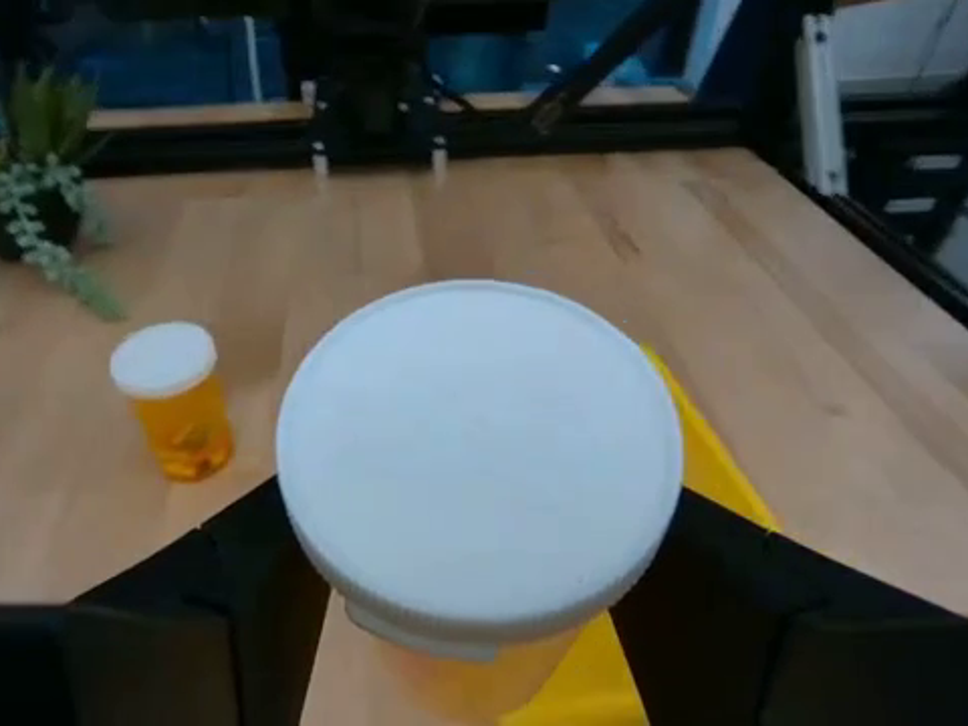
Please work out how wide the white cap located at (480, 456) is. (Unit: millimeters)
About 48 mm
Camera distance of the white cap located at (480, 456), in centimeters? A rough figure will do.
About 8 cm
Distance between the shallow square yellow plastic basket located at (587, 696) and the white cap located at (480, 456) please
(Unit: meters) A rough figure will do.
About 0.15 m
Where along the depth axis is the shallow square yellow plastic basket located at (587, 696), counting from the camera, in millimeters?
About 193 mm
